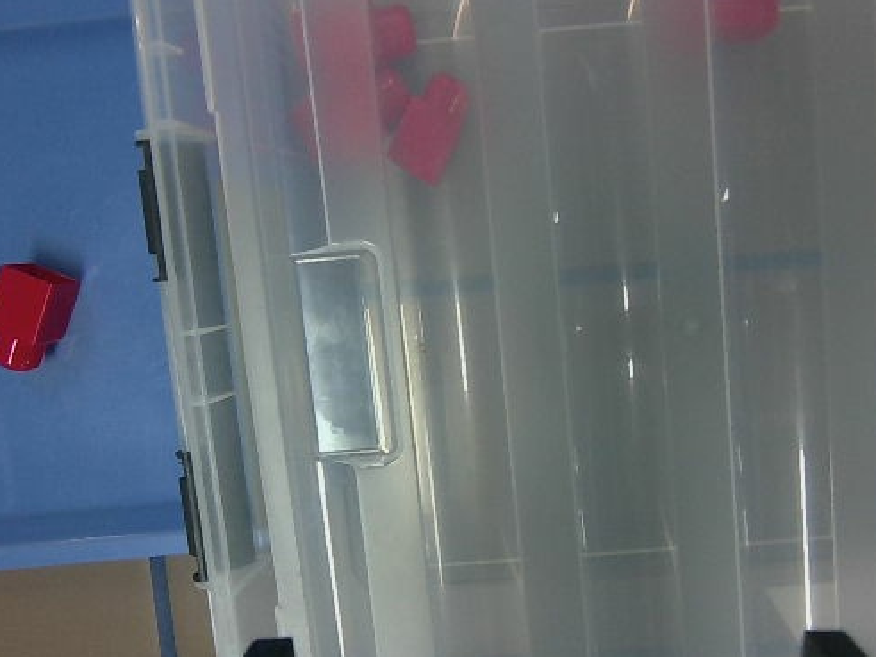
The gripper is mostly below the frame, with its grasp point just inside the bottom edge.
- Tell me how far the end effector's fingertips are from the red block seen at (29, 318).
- 40.9 centimeters
